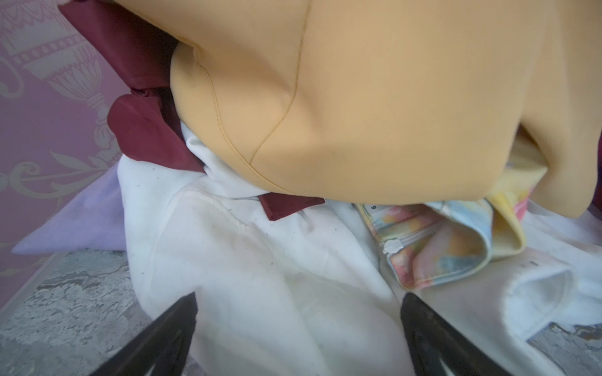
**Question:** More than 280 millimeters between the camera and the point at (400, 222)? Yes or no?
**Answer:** no

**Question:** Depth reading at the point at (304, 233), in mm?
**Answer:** 144 millimeters

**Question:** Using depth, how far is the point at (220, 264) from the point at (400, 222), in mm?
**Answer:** 113 millimeters

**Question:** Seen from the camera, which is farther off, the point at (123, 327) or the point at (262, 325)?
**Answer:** the point at (123, 327)

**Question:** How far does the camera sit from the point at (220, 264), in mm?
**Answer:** 102 millimeters

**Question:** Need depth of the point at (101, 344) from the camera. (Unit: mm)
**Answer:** 138 millimeters

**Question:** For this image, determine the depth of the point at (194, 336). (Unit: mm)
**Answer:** 96 millimeters

